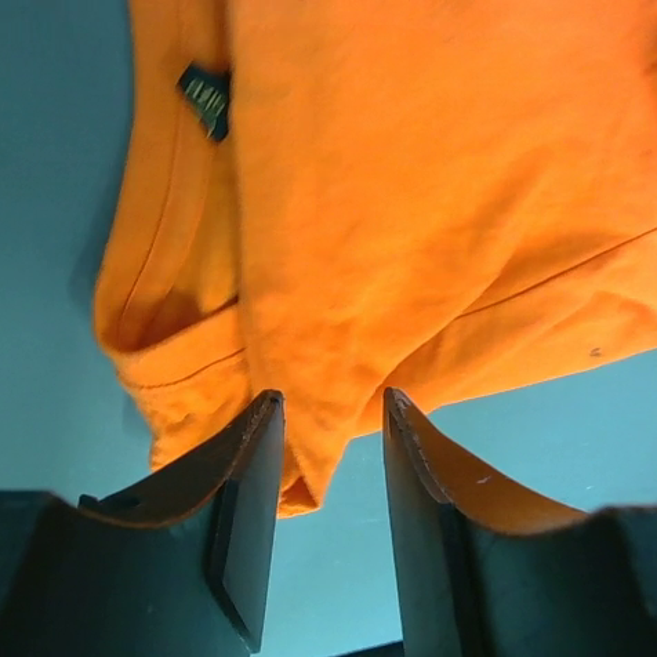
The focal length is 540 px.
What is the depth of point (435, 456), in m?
0.09
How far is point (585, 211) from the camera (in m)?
0.20
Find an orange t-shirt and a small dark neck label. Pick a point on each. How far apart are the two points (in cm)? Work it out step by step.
Orange t-shirt: at (431, 207), depth ≈ 17.6 cm
Small dark neck label: at (202, 98), depth ≈ 13.4 cm
Difference in the image plane ≈ 6.7 cm
Depth difference = 17.6 − 13.4 = 4.2 cm
Total distance = √(difference in the image plane² + depth difference²) = √(6.7² + 4.2²) = 7.9 cm
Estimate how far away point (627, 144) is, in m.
0.18
